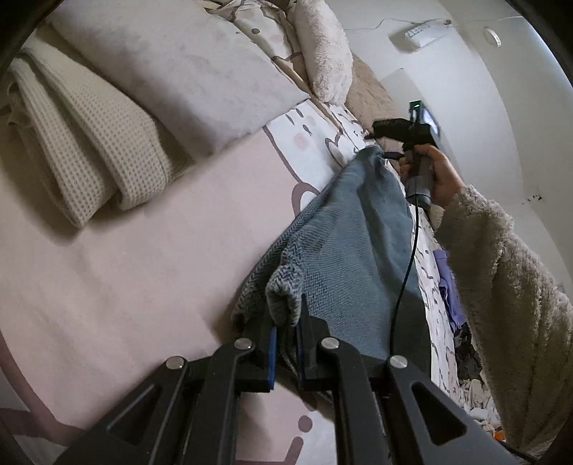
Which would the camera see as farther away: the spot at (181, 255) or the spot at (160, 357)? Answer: The spot at (181, 255).
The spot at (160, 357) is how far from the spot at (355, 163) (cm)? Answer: About 35.8 centimeters.
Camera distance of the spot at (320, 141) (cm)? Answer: About 37.5 centimeters.
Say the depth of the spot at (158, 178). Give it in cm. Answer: About 8.0 centimeters.
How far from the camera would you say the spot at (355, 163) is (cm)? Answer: About 33.0 centimeters.
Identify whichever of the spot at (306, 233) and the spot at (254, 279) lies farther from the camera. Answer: The spot at (306, 233).
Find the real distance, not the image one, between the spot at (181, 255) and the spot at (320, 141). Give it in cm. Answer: About 36.2 centimeters.
